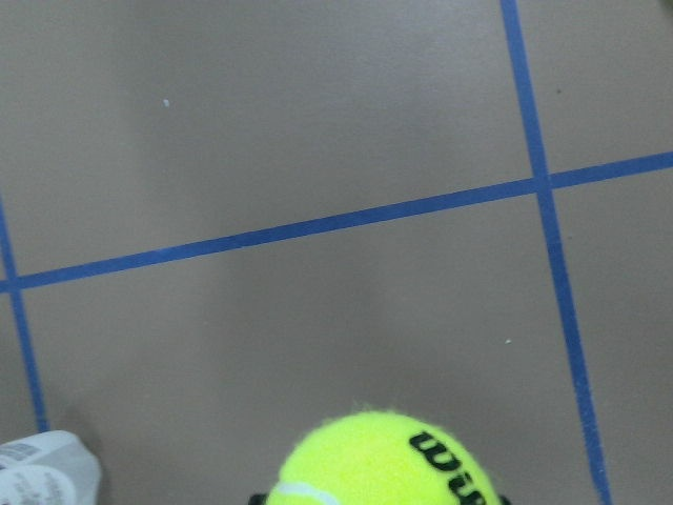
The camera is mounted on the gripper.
At what distance from the camera does the spot at pixel column 572, row 302 appear in centimeters? Digits only. Answer: 32.9
At what distance from the camera does the spot at pixel column 363, row 388 appear in centimeters? Digits only. Answer: 35.2
At what distance from the camera does the spot at pixel column 164, row 218 appear in centimeters? Digits only. Answer: 37.1
At what distance from the camera does the spot at pixel column 432, row 351 appear in centimeters? Digits only. Answer: 34.4
At what distance from the camera does the spot at pixel column 106, row 120 appear in centimeters? Digits only. Answer: 37.6
